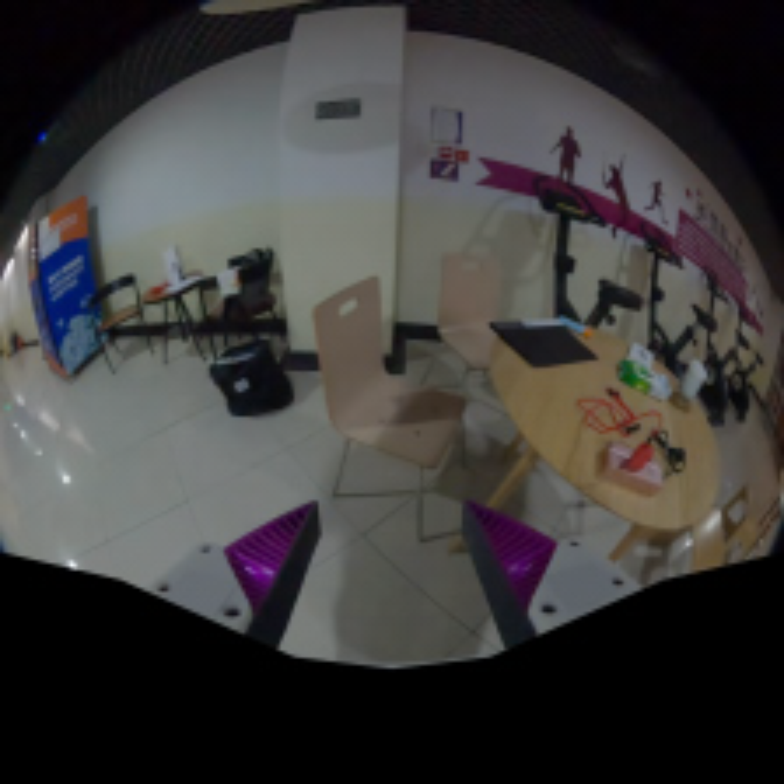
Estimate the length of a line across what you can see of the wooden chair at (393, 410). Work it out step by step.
Real span ≈ 52.2 cm
Opposite edges: (332, 417), (464, 402)
Span in the image = √((464 - 332)² + (417 - 402)²) = 133 px
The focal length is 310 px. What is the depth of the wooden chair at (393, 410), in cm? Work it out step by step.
Depth = focal length × real span / span in the image = 310 × 52.2 / 133 = 121.7 cm
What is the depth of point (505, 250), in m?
2.014
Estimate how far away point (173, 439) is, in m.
1.412
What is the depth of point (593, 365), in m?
0.801
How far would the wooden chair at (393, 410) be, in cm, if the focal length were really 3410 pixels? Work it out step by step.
Depth = focal length × real span / span in the image = 3410 × 52.2 / 133 = 1338.4 cm
